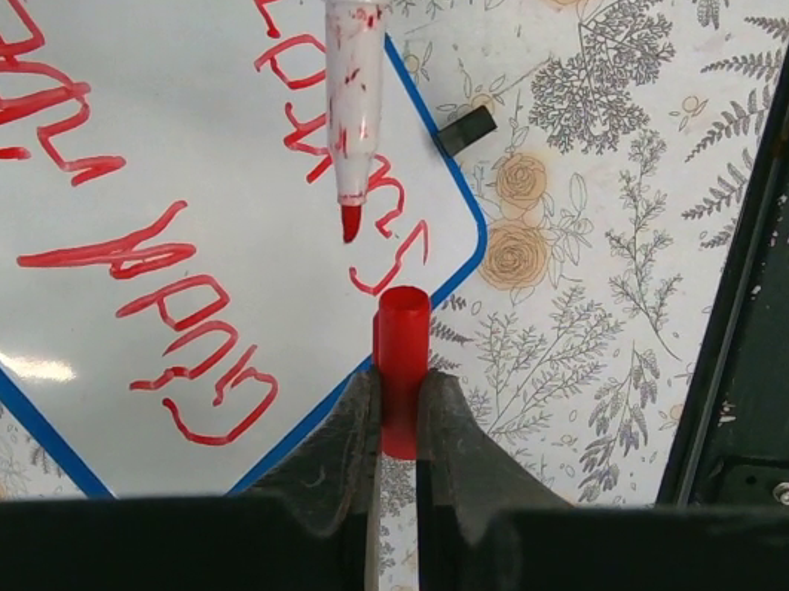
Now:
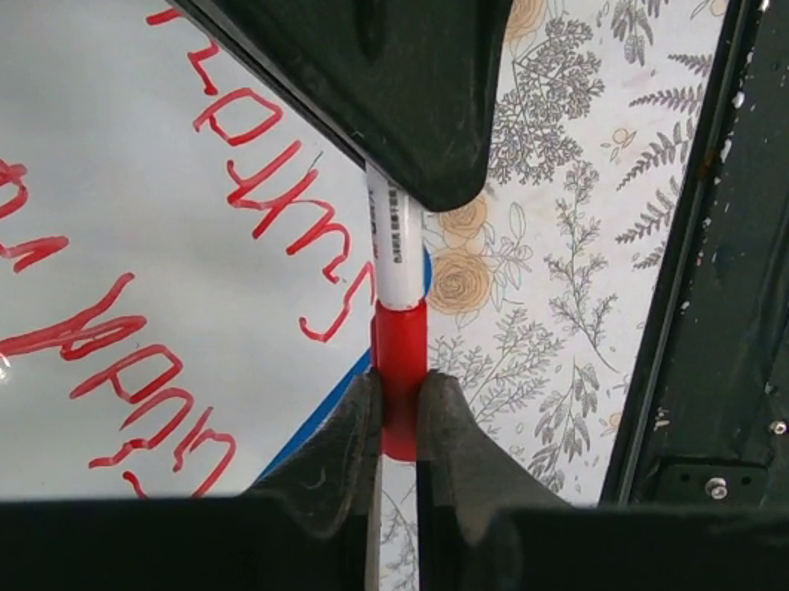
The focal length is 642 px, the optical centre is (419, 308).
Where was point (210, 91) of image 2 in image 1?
[272, 33]
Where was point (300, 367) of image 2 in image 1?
[348, 318]
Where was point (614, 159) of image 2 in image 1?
[683, 129]
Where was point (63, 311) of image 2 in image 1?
[115, 229]
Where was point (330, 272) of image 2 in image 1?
[383, 226]
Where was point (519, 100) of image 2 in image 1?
[584, 64]
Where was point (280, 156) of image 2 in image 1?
[338, 104]
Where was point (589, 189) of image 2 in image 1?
[655, 160]
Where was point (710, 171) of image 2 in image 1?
[788, 145]
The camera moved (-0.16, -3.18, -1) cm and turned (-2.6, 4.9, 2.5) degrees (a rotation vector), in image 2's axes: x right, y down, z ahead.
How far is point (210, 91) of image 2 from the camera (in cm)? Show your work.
In image 1: (272, 33)
Lens distortion: small
With the camera's turn undone = (272, 33) rotated by (2.6, -4.9, -2.5) degrees = (196, -1)
Shift in y = -1 - 91 = -92 px
Pixels from centre = -1 - 308 = -309 px
Depth = (focal length * move down - pixels from centre * move ahead) / shift = (642 * (-3.18) - (-309) * (-1)) / (-92) = (-2041.56 - 309) / (-92) = -2350.56 / (-92) = 25.5 cm
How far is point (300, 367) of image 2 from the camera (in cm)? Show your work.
In image 1: (348, 318)
Lens distortion: small
With the camera's turn undone = (348, 318) rotated by (2.6, -4.9, -2.5) degrees = (292, 293)
Shift in y = 293 - 367 = -74 px
Pixels from centre = 293 - 308 = -15 px
Depth = (focal length * move down - pixels from centre * move ahead) / shift = (642 * (-3.18) - (-15) * (-1)) / (-74) = (-2041.56 - 15) / (-74) = -2056.56 / (-74) = 27.8 cm
